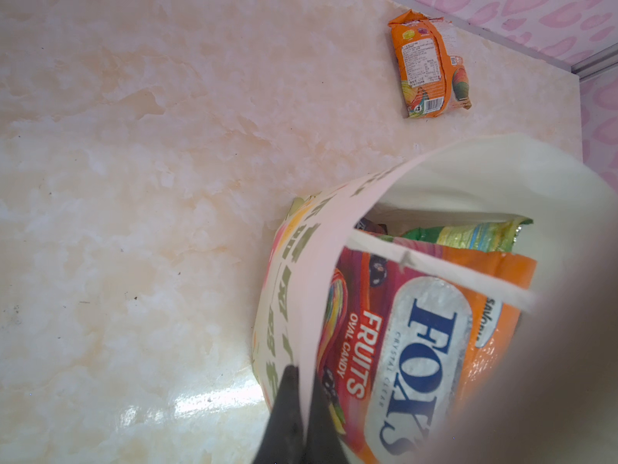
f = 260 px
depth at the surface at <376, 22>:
16 inches
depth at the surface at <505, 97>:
20 inches
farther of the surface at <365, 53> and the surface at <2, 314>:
the surface at <365, 53>
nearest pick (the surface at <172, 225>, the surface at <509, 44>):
the surface at <172, 225>
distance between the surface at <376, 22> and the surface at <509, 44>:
13 inches
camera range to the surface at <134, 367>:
10 inches
